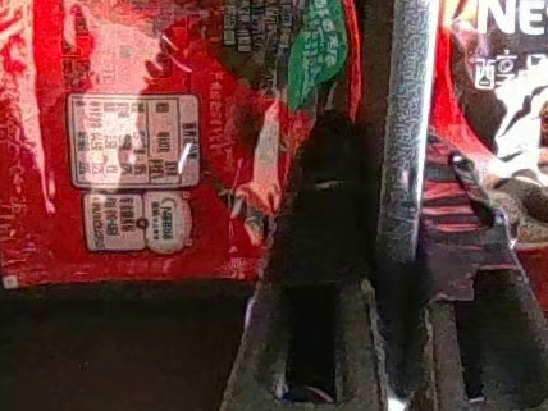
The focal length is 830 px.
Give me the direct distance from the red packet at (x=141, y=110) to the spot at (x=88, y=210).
0.023 m
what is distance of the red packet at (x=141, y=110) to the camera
Its depth is about 0.167 m.
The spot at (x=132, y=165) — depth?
It's about 0.169 m away.
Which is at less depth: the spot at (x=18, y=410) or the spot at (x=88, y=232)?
It's the spot at (x=18, y=410).
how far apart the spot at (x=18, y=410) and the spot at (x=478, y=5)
Estimated: 0.111 m.
